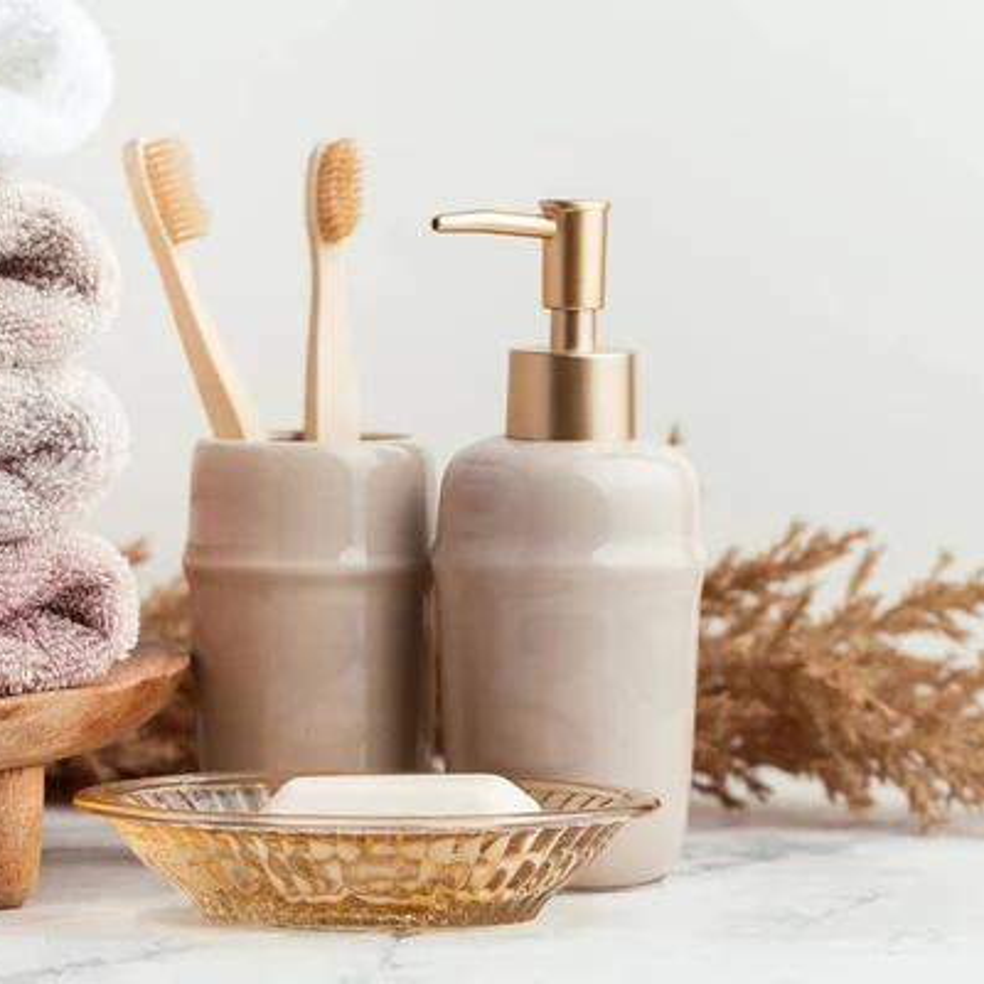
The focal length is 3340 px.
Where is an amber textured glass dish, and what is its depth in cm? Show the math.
Location: (360, 854)
Opposite edges: (75, 800), (650, 810)
Apparent size = sqrt((650 - 75)^2 + (810 - 800)^2) = 575 px
Real size ≈ 14.4 cm
Depth = focal length * real size / apparent size = 3340 * 14.4 / 575 = 83.6 cm
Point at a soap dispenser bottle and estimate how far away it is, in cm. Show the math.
Location: (571, 567)
Opposite edges: (542, 202), (596, 886)
Apparent size = sqrt((596 - 542)^2 + (886 - 202)^2) = 686 px
Real size ≈ 18.7 cm
Depth = focal length * real size / apparent size = 3340 * 18.7 / 686 = 91.0 cm
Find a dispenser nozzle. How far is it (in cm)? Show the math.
Location: (574, 306)
Opposite edges: (542, 202), (584, 439)
Apparent size = sqrt((584 - 542)^2 + (439 - 202)^2) = 241 px
Real size ≈ 6.6 cm
Depth = focal length * real size / apparent size = 3340 * 6.6 / 241 = 91.5 cm
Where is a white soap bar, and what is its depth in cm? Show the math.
Location: (402, 795)
Opposite edges: (264, 805), (535, 800)
Apparent size = sqrt((535 - 264)^2 + (805 - 800)^2) = 271 px
Real size ≈ 6.9 cm
Depth = focal length * real size / apparent size = 3340 * 6.9 / 271 = 85.0 cm
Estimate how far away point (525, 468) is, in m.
0.906
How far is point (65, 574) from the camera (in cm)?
87.8
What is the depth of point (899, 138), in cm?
115.4
